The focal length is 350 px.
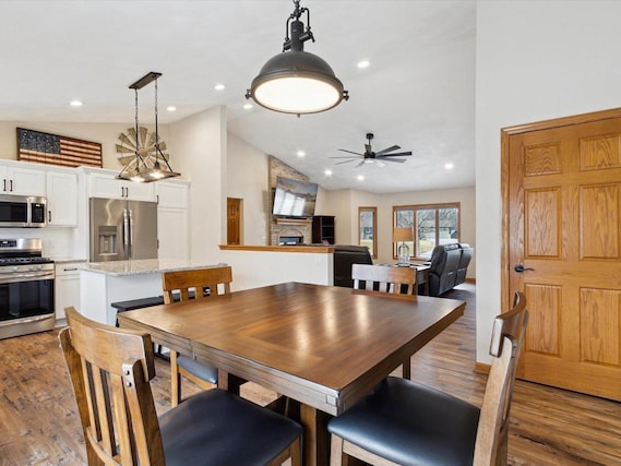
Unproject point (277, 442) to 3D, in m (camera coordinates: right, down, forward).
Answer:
(-0.11, 0.68, 1.12)

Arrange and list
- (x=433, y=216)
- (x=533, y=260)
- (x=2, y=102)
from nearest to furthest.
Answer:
(x=533, y=260)
(x=2, y=102)
(x=433, y=216)

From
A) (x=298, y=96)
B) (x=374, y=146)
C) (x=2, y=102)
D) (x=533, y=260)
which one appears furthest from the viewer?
(x=374, y=146)

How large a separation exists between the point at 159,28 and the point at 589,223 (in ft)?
12.1

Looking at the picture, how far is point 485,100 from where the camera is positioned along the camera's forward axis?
2918mm

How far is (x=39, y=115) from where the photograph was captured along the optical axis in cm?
439

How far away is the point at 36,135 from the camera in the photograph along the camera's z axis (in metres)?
4.68

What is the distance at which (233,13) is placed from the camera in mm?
2903

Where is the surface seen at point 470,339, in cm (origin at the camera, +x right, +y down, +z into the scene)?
(178, 118, 381)

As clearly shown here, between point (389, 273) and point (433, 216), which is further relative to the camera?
point (433, 216)

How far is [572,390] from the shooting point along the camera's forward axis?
2544 millimetres

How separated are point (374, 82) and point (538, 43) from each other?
9.04 feet

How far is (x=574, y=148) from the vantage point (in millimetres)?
2532

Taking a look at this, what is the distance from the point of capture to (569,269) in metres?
2.56

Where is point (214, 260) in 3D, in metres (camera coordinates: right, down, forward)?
(-1.48, 0.42, 5.39)

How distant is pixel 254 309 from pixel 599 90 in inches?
111

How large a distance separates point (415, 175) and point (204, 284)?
734 centimetres

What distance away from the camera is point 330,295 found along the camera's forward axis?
2.09m

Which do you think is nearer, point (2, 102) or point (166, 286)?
point (166, 286)

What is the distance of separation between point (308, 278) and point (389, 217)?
663cm

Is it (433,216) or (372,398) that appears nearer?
(372,398)

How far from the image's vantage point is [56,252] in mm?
4786

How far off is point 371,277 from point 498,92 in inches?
76.4
